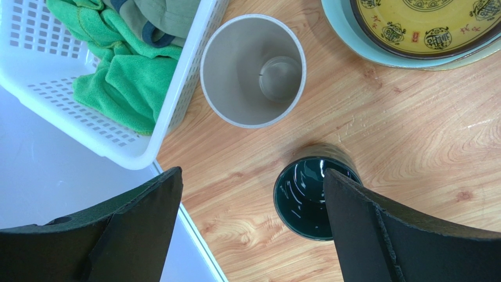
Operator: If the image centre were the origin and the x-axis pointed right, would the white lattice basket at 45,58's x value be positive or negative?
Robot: negative
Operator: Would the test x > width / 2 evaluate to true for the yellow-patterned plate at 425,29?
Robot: yes
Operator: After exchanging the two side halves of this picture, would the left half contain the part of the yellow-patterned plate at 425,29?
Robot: yes
